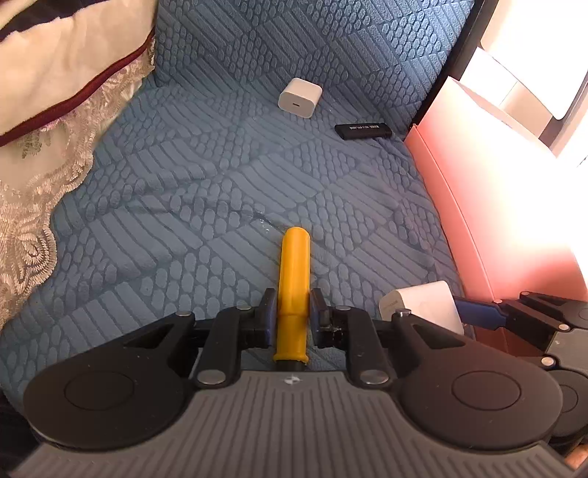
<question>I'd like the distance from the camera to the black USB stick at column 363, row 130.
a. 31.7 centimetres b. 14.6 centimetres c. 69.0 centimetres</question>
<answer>a.</answer>
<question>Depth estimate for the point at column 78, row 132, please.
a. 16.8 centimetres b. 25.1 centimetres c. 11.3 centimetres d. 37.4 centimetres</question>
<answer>a.</answer>
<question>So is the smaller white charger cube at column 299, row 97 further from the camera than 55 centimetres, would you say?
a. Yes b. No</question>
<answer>b.</answer>
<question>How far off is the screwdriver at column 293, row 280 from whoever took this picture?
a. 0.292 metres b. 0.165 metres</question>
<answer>b.</answer>
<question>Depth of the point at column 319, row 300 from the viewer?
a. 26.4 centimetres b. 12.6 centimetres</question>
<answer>b.</answer>
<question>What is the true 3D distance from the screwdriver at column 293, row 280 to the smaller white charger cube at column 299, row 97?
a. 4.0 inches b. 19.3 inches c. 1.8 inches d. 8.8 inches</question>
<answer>d.</answer>
